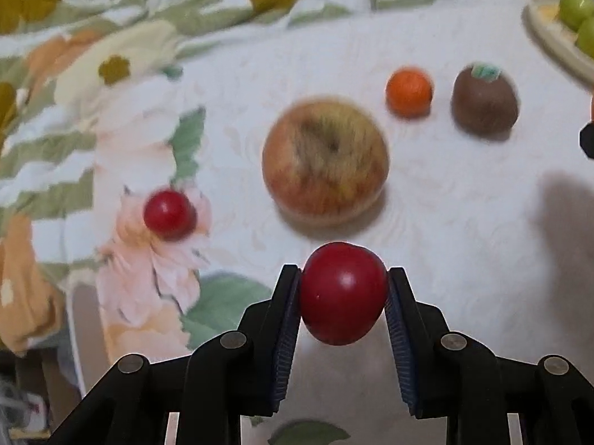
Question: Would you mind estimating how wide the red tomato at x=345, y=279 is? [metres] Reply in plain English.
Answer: It measures about 0.028 meters.

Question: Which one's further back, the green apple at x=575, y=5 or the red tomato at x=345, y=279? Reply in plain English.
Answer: The green apple, by depth.

